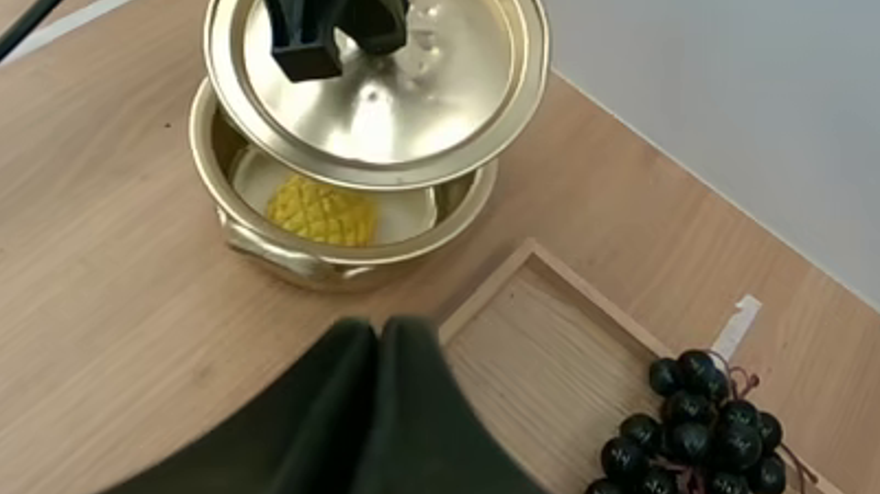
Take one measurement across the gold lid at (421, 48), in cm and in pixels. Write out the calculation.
Actual size ≈ 16.9 cm
Edge pixels: (220, 99), (545, 18)
Apparent size = √((545 − 220)² + (99 − 18)²) = 335 px
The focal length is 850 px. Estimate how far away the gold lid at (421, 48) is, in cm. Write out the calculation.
Depth = focal length × actual size / apparent size = 850 × 16.9 / 335 = 42.9 cm
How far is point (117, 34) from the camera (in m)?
0.555
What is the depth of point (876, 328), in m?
0.551
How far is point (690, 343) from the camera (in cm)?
51.2
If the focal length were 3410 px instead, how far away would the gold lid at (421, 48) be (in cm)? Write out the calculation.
Depth = focal length × actual size / apparent size = 3410 × 16.9 / 335 = 172.0 cm
